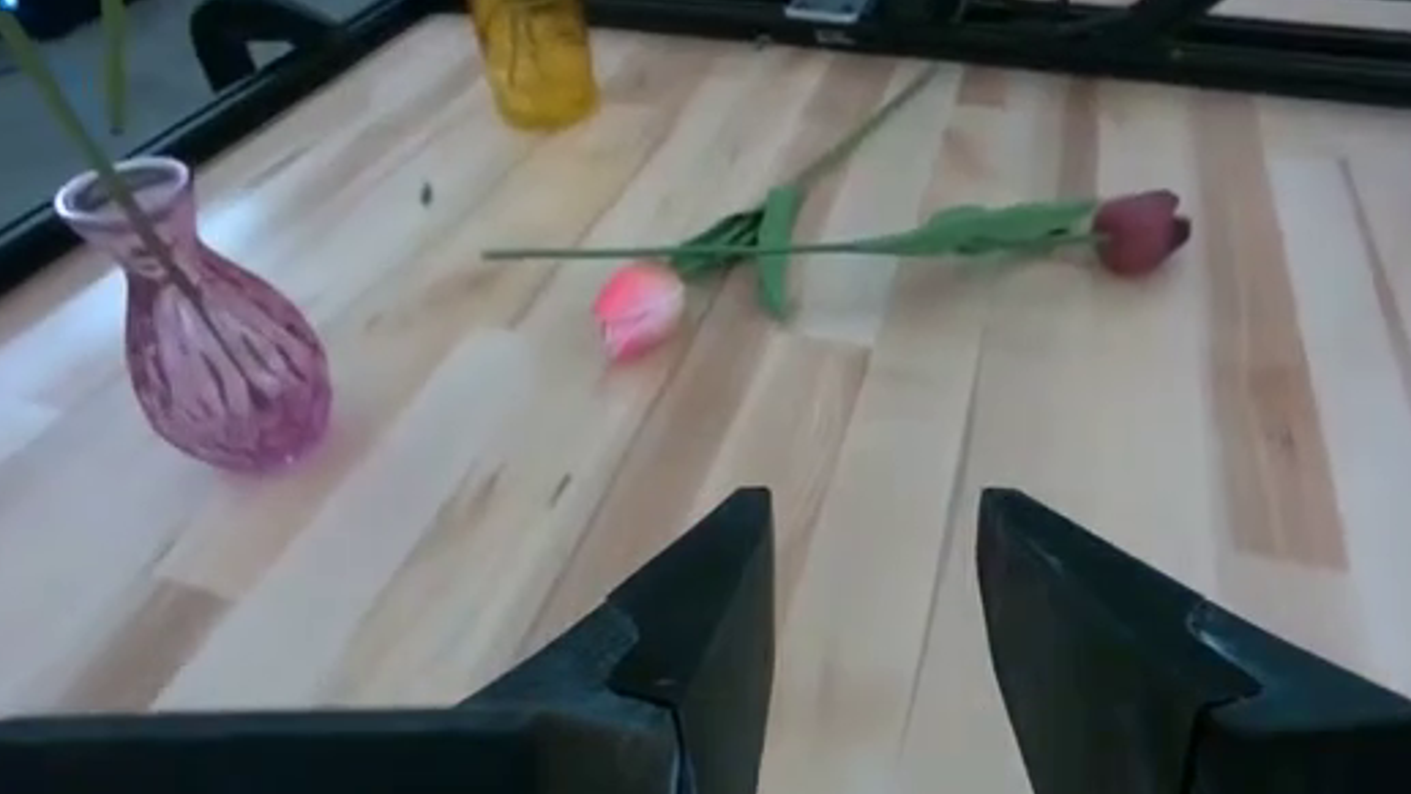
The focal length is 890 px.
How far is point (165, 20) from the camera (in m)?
2.941
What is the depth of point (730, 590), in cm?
7.7
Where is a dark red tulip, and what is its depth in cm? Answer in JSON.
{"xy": [1144, 227], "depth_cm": 39.8}
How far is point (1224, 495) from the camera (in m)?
0.317
